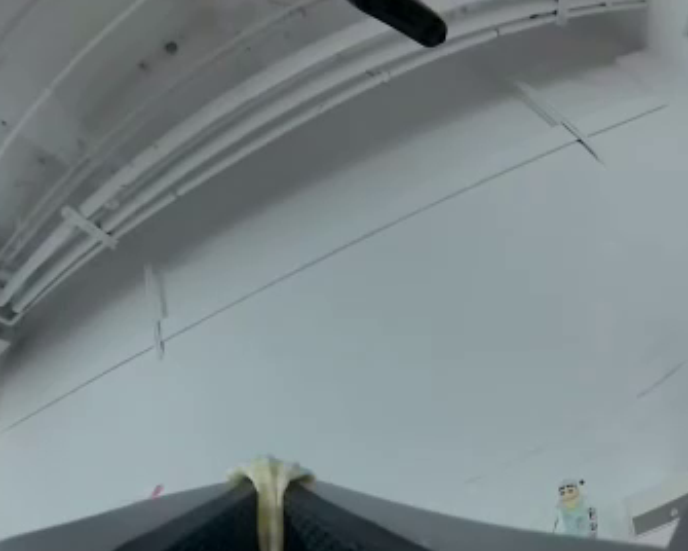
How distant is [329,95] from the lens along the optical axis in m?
1.487

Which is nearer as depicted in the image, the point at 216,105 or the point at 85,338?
the point at 216,105

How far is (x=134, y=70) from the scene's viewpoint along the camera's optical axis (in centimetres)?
164.6

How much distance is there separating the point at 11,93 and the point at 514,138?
9.574ft

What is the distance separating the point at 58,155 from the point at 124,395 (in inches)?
68.48

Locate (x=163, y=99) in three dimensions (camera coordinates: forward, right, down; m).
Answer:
(1.481, -0.942, -1.038)

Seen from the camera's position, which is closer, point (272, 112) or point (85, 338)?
point (272, 112)

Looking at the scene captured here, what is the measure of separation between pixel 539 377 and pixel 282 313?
1.082m

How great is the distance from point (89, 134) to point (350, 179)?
6.136 ft

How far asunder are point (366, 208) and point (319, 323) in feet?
2.055

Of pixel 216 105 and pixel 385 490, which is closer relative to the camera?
pixel 385 490

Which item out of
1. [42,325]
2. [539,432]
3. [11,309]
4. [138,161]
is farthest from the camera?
[42,325]

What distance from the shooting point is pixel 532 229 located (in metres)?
1.332

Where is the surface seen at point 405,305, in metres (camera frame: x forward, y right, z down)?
(1.301, 0.254, 0.118)

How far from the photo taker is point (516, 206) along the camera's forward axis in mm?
1394

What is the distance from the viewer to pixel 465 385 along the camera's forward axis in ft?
3.648

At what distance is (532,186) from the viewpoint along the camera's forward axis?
1.426 metres

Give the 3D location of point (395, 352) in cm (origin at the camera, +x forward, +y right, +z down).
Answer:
(122.1, 20.9, 29.8)

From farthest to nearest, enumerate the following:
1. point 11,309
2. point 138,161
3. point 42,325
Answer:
point 42,325 → point 11,309 → point 138,161

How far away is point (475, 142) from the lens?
161.7 centimetres

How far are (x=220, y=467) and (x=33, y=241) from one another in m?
2.183

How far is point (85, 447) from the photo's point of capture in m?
1.293

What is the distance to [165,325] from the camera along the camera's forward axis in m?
1.543
